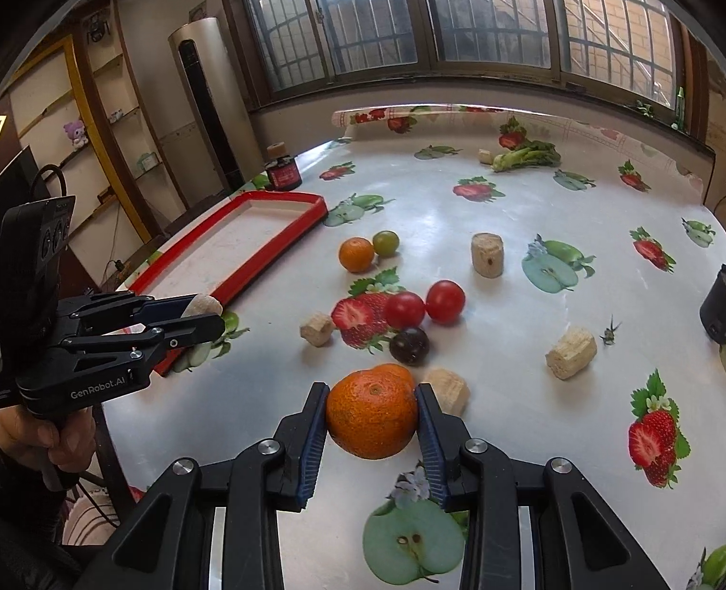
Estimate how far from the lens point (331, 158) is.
59.9 cm
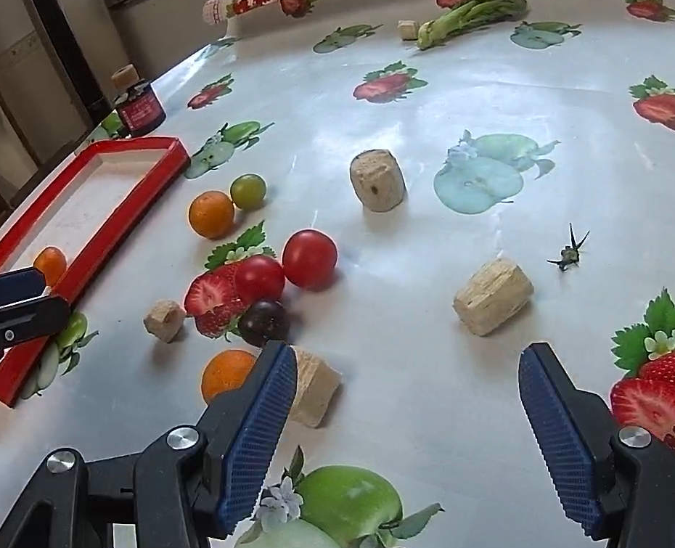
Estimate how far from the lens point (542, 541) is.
14.1 cm
